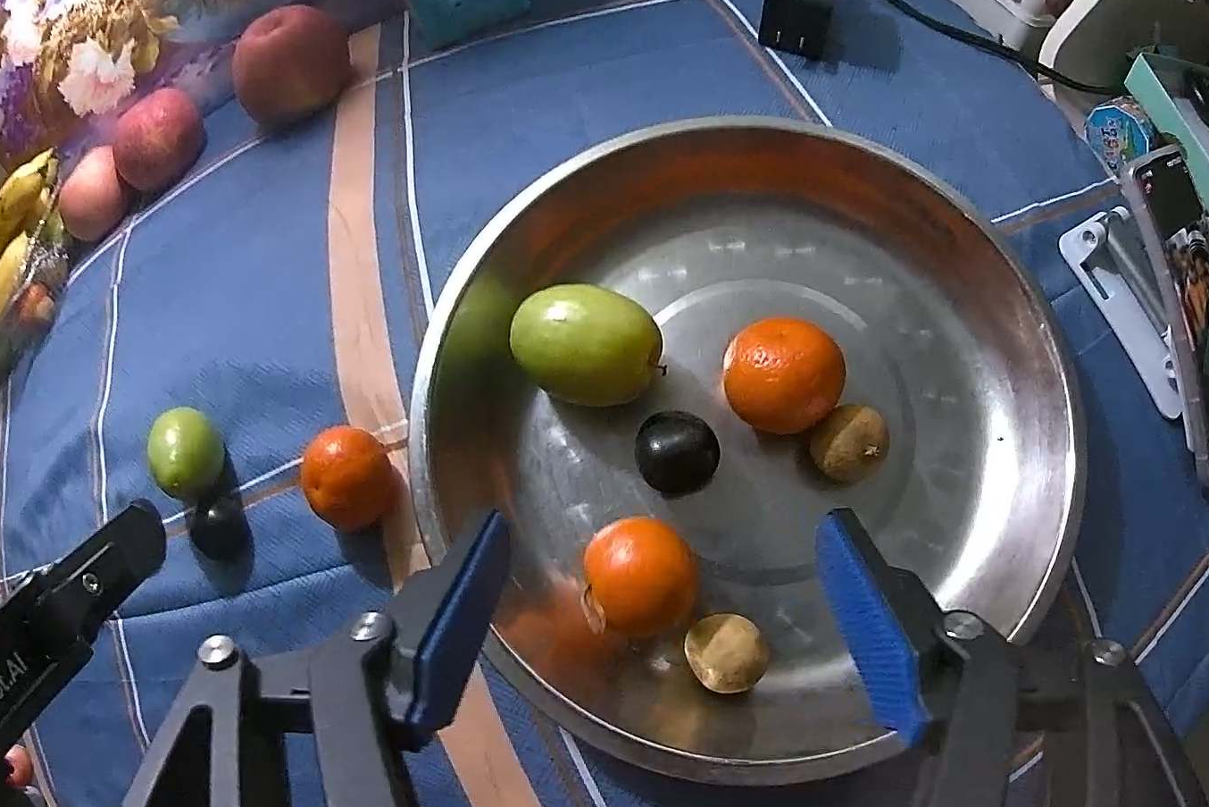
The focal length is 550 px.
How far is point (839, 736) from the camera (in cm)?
13.1
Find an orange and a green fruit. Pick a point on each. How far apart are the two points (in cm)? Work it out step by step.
Orange: at (783, 372), depth ≈ 16.3 cm
Green fruit: at (584, 344), depth ≈ 16.5 cm
Difference in the image plane ≈ 6.1 cm
Depth difference = 16.5 - 16.3 = 0.2 cm
Total distance = √(difference in the image plane² + depth difference²) = √(6.1² + 0.2²) = 6.1 cm
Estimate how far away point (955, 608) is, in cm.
15.7
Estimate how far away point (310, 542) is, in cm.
17.5
